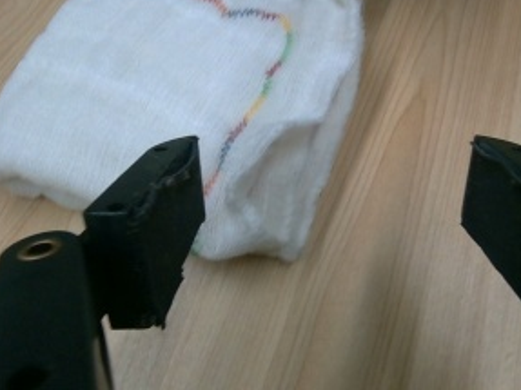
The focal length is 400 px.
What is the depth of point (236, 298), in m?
0.140
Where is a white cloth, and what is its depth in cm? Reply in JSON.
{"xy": [200, 44], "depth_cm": 16.4}
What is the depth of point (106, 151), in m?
0.138
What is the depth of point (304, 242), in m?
0.146
